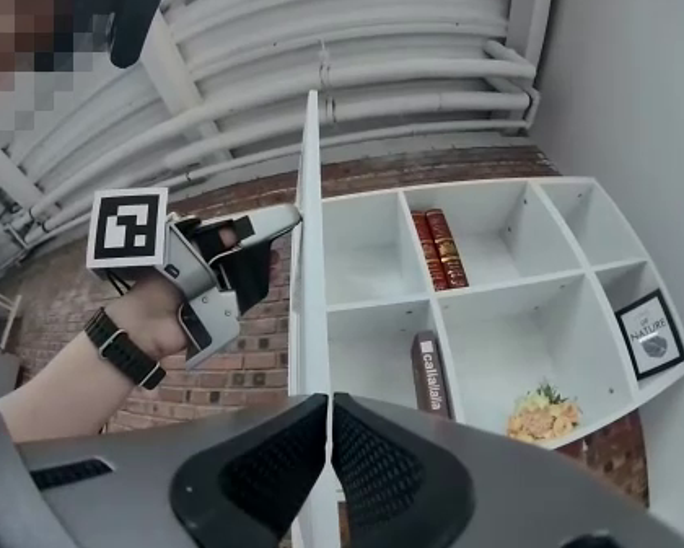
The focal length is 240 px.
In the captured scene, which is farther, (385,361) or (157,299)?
(385,361)

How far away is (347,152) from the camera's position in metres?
1.235

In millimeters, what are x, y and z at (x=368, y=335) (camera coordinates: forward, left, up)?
(605, -68, -153)

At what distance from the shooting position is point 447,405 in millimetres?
368

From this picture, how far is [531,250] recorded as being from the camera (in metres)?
0.640

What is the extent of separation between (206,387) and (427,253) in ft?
2.665

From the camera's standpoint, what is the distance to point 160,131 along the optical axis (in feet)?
3.022

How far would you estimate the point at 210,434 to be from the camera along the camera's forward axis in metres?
0.064

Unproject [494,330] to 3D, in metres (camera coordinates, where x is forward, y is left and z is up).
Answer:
(0.630, -0.434, -0.159)

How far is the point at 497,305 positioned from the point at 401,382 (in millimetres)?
302

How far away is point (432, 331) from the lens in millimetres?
434

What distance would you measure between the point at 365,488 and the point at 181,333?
19.2cm

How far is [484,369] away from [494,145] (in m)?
1.238

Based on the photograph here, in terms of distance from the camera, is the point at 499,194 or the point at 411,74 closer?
the point at 499,194

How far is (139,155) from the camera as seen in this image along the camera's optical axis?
1.219 m

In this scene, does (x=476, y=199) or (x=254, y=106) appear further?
(x=254, y=106)

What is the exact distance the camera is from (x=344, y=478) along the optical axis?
0.091m

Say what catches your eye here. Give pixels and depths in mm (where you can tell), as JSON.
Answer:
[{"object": "door", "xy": [310, 237]}, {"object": "books", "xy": [434, 247], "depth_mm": 598}]
